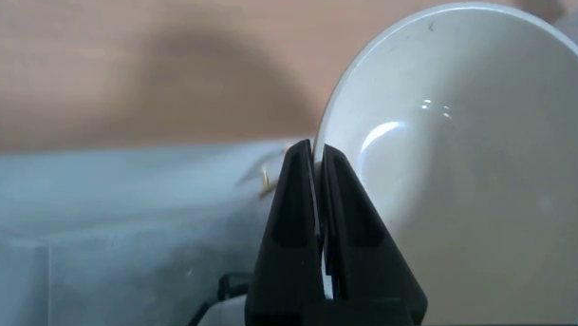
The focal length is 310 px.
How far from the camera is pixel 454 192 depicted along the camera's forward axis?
177 millimetres

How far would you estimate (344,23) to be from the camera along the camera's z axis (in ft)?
0.902

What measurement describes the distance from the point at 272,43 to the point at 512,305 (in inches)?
8.71

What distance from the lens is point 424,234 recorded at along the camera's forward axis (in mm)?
174

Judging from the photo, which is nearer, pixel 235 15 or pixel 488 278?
pixel 488 278

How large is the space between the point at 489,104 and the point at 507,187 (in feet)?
0.156

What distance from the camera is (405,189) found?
0.176 meters

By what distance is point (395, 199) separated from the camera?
175 mm

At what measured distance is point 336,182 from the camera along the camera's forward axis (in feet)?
0.320

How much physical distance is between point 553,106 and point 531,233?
0.214 ft

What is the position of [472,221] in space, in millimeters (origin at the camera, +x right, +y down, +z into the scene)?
(104, 33, 172)

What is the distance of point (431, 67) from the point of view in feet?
0.504

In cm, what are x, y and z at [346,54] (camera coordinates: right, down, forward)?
(5.0, -9.3, 26.8)

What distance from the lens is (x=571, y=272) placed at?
5.49 inches

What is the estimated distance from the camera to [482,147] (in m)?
0.173

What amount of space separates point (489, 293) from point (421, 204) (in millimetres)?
54

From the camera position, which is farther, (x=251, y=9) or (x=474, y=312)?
(x=251, y=9)

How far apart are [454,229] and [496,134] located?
5.8 centimetres

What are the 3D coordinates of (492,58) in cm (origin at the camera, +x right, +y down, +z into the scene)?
(9.9, -5.1, 14.9)

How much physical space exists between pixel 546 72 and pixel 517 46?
0.020 metres
